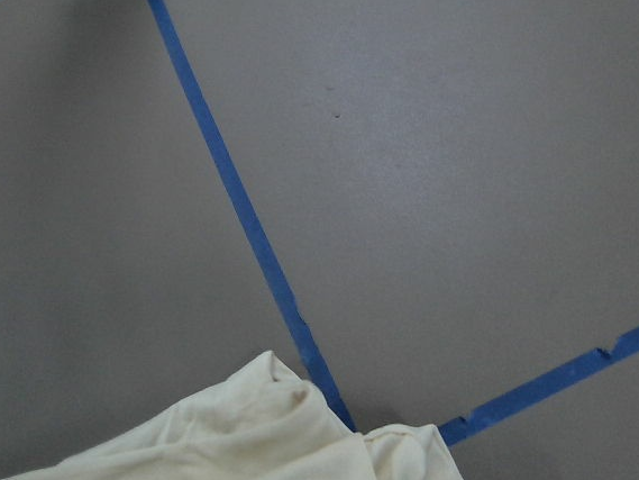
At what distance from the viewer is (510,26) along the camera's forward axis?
0.326m

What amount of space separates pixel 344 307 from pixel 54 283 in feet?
0.542

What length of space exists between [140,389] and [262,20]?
24.6 cm

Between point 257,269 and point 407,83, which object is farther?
point 407,83

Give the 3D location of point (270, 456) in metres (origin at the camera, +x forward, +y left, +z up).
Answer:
(0.247, 0.024, -0.104)

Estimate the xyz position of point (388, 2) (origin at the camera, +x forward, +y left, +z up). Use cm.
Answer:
(34.6, -4.6, 15.7)

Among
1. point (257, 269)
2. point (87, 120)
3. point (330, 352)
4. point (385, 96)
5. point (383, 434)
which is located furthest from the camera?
point (87, 120)

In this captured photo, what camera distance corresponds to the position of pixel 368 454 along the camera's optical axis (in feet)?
0.795

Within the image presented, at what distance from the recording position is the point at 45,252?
30.6cm

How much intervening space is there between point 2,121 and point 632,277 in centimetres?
39.0

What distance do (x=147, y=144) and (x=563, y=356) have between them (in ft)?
0.868

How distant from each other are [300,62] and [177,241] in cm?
13.9

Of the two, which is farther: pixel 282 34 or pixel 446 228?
pixel 282 34

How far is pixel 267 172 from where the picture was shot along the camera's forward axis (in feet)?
1.010

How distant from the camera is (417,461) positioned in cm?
23.5

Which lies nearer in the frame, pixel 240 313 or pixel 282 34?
pixel 240 313

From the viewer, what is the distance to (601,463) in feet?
0.747

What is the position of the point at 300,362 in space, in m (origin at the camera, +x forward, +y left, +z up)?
(0.263, 0.010, -0.062)

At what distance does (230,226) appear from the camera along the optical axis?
0.974 ft

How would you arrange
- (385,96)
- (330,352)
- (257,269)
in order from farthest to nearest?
(385,96) > (257,269) > (330,352)

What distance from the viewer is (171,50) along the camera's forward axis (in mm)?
354

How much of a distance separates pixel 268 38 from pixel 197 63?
0.050 metres

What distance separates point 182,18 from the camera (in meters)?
0.363
